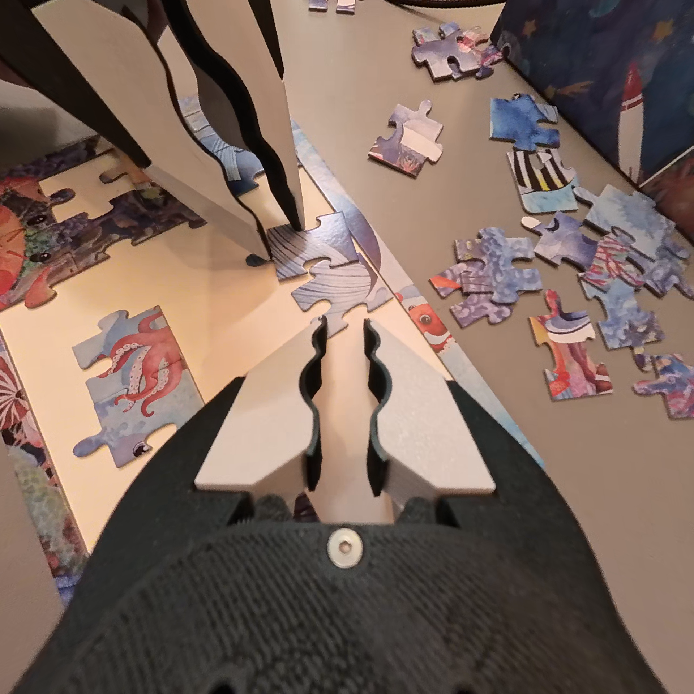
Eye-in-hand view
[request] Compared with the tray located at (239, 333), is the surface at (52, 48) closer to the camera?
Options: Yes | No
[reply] Yes
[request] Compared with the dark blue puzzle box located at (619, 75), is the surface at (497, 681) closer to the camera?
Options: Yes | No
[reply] Yes
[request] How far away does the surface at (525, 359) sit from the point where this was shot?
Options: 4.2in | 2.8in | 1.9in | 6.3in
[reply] 6.3in
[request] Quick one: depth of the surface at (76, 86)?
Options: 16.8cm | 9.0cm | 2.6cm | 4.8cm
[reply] 9.0cm
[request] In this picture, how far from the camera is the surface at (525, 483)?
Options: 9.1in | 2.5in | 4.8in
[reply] 2.5in
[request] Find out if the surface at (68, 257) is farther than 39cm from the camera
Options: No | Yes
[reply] No
